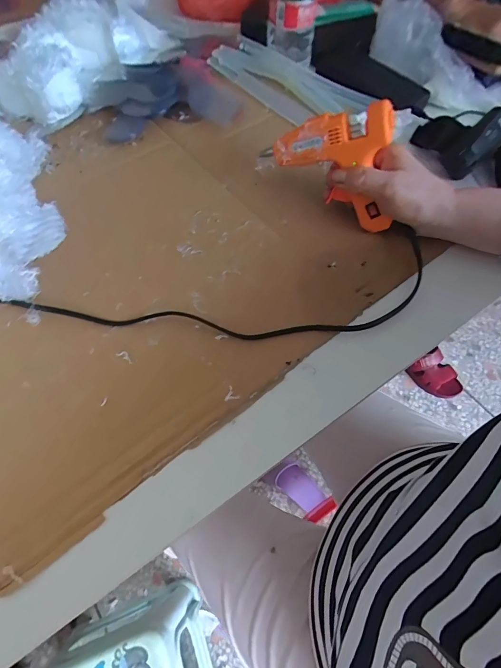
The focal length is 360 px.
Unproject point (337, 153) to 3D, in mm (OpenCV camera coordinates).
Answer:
(83, -172, 340)

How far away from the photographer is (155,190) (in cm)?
43.5

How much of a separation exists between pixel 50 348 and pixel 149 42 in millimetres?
541

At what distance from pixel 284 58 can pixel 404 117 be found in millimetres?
203

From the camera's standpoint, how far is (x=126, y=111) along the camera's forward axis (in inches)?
17.98

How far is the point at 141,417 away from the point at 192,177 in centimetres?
30.0

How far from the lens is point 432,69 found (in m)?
0.467

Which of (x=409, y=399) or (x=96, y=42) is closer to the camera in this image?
(x=96, y=42)

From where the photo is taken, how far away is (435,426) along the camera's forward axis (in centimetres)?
48.3

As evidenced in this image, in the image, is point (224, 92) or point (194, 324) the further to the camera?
point (224, 92)

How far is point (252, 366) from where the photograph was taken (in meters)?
0.304

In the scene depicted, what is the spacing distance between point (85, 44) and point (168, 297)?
1.571ft

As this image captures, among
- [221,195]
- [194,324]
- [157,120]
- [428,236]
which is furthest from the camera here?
[157,120]

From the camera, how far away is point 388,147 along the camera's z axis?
32.6 cm

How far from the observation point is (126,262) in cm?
36.3

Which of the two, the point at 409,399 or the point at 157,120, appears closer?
the point at 157,120

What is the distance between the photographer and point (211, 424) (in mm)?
285

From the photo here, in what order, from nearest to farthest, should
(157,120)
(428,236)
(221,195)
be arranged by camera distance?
(428,236), (221,195), (157,120)

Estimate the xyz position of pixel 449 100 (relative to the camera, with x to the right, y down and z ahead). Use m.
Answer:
(0.271, -0.319, 0.487)

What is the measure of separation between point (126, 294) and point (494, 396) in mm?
1187

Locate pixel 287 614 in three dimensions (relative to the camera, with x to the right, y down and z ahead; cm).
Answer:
(4.0, 30.5, 38.8)

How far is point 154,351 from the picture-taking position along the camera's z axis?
31.2 centimetres

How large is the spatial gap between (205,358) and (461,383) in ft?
3.523
